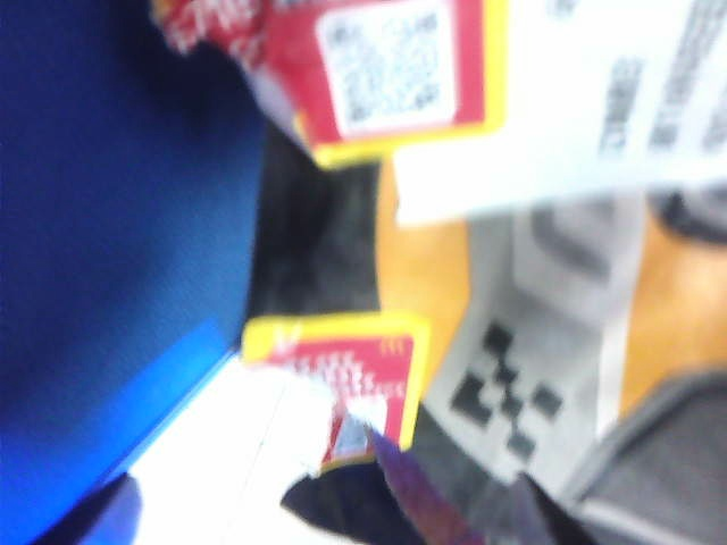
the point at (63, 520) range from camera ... 3.2 inches
